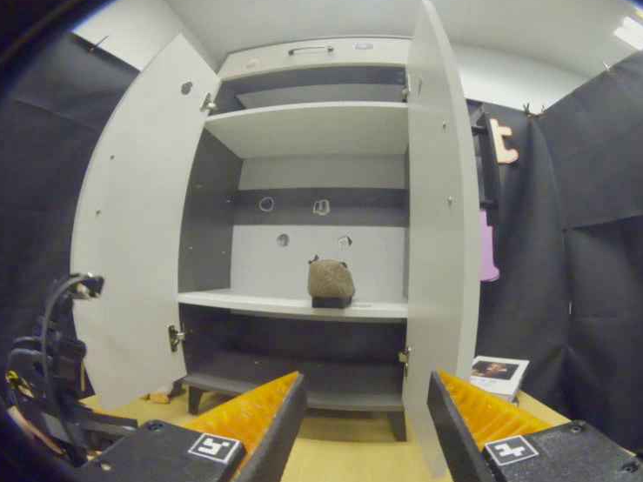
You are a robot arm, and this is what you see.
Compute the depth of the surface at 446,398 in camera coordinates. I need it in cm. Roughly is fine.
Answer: Somewhere near 10 cm.
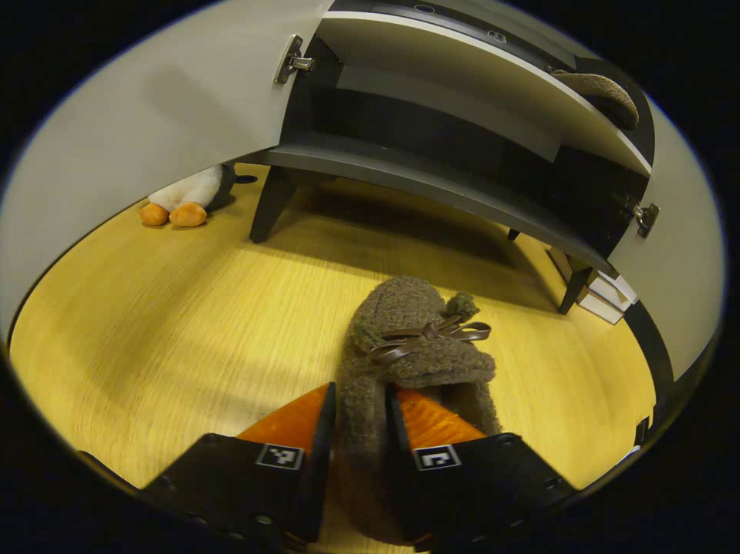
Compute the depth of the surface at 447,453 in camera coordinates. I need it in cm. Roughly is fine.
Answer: Somewhere near 6 cm.
